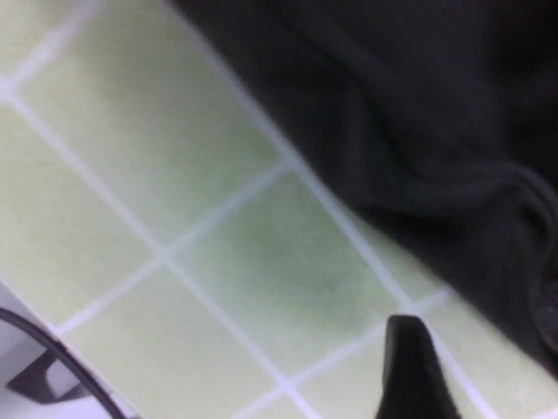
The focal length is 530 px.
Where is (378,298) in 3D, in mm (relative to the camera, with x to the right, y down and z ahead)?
(25, 23, 133)

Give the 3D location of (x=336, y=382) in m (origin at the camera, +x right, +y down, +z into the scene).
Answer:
(0.016, 0.048, 0.145)

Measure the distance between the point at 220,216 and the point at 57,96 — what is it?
0.045 m

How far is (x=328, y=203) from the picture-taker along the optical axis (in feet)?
0.409

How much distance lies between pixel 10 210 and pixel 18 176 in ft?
0.033

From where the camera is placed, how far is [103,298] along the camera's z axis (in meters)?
0.143

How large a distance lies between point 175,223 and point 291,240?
0.029 m

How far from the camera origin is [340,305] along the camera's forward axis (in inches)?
5.32

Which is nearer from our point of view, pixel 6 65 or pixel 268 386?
pixel 6 65

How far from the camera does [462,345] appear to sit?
0.134 metres

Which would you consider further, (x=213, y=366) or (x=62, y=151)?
(x=213, y=366)

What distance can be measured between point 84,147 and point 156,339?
0.181 ft

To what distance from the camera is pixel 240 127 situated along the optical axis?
4.73 inches

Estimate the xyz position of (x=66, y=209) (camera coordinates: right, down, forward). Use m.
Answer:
(-0.052, 0.000, 0.134)

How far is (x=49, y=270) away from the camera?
0.464 ft

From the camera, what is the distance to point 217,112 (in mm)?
119

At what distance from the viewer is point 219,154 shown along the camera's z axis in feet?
0.405

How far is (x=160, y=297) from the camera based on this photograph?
14.1 centimetres

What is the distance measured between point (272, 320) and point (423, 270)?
4.2cm

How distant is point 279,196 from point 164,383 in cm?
6.8

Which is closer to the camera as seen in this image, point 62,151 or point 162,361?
point 62,151
